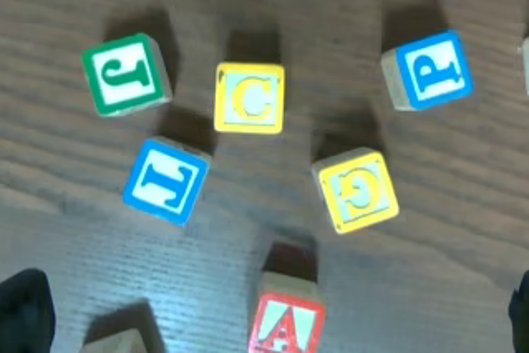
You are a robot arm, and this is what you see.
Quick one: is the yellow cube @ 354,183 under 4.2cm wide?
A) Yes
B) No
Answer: A) Yes
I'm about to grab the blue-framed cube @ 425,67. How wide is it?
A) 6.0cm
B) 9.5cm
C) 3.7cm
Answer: C) 3.7cm
